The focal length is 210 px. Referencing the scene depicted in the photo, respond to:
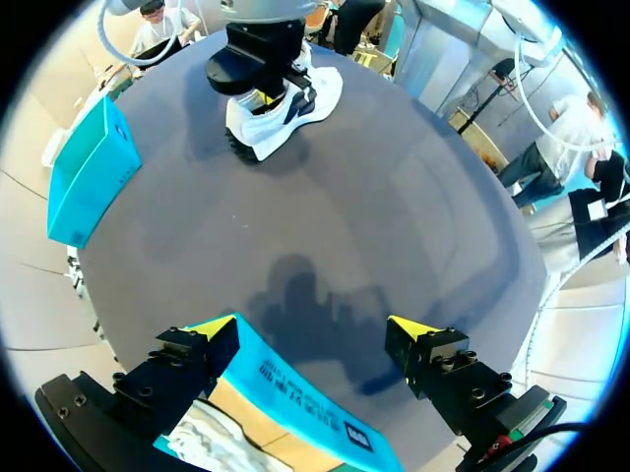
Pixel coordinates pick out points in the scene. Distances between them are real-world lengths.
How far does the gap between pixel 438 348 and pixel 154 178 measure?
51.0 centimetres

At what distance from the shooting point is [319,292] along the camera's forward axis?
30.4cm

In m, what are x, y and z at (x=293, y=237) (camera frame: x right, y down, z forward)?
(-0.030, -0.005, 0.321)

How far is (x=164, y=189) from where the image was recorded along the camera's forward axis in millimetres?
332

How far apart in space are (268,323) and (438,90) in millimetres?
951

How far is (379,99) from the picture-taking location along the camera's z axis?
402mm

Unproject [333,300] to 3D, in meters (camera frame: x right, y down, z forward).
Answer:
(0.030, 0.089, 0.302)

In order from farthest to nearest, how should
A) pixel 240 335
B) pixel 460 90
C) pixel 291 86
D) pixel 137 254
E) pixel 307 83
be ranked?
pixel 460 90
pixel 137 254
pixel 291 86
pixel 240 335
pixel 307 83

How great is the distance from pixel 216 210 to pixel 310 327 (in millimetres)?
245

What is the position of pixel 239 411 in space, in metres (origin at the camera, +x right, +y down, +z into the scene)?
(-0.124, 0.288, 0.246)

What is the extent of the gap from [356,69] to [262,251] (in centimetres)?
55.4

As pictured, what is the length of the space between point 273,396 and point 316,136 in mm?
416

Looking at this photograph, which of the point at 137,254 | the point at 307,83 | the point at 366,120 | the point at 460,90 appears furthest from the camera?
the point at 460,90

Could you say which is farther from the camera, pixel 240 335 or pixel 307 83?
pixel 240 335

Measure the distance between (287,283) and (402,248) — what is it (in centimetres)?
19.3

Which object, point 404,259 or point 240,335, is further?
point 404,259

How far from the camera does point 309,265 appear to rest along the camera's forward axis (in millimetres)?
313

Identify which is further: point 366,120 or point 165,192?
point 366,120

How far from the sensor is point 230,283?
300 millimetres

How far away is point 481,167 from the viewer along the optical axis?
380 millimetres

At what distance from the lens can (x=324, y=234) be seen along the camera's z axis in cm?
32.4

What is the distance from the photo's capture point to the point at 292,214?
32.9cm

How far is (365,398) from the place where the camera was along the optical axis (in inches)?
10.45
